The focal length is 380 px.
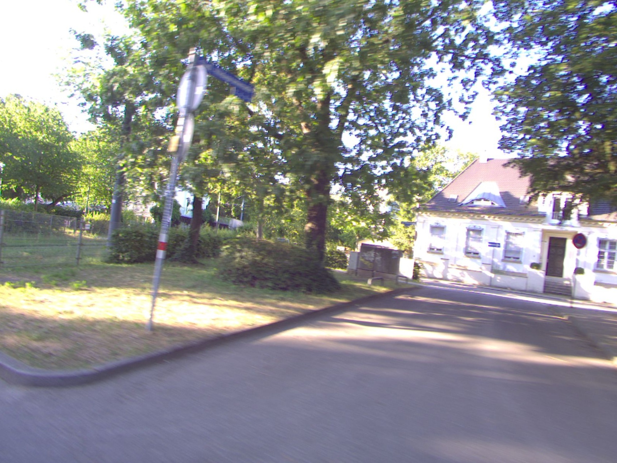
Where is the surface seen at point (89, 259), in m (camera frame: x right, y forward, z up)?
(-6.92, 11.85, -0.86)

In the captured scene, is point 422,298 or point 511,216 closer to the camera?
point 422,298

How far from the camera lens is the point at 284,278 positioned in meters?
9.33

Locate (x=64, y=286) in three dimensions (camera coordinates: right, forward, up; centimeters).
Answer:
(-457, 700, -100)

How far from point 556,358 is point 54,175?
2881cm

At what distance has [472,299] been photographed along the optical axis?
1450 centimetres

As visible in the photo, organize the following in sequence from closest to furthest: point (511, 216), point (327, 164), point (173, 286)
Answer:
1. point (327, 164)
2. point (173, 286)
3. point (511, 216)

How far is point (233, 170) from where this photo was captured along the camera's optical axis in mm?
6431

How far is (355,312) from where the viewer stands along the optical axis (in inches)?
333

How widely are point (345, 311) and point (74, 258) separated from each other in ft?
29.5

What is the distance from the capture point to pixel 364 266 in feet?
61.0

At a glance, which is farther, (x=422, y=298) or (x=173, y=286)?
(x=422, y=298)

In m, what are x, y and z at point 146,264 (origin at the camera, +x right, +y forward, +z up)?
(-5.55, 12.87, -1.07)

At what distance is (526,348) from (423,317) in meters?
2.30

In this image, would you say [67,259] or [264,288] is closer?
[264,288]

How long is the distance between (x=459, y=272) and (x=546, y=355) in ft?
72.3

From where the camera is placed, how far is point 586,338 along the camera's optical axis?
28.8 ft

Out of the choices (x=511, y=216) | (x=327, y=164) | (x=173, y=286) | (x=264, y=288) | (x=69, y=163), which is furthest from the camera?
(x=511, y=216)

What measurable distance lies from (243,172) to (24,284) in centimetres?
446

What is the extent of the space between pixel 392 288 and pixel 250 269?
5.79 metres

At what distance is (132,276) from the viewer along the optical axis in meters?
9.63

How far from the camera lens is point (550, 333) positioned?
28.8 feet

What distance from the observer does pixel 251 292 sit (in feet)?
28.7
